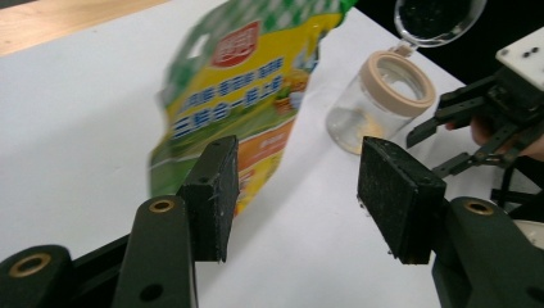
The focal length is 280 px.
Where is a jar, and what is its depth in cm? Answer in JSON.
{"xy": [388, 95], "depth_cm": 26.3}
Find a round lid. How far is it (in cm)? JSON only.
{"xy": [433, 22], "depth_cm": 29.1}
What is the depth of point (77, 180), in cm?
22.6
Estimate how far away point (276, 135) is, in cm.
17.6
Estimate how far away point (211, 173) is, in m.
0.08
